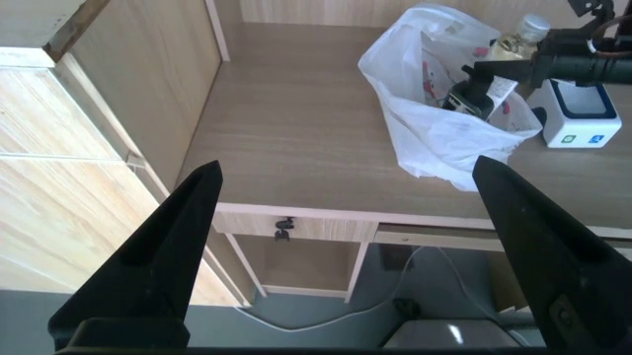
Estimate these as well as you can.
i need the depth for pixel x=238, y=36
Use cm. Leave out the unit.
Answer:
68.6
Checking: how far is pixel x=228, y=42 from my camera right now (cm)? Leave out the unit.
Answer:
62.8
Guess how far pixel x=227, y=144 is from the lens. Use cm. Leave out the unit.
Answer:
52.9
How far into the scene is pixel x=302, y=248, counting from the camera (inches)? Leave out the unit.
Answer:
41.1
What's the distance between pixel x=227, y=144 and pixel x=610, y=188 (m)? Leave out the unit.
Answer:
0.586
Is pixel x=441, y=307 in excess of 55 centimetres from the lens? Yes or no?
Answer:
yes
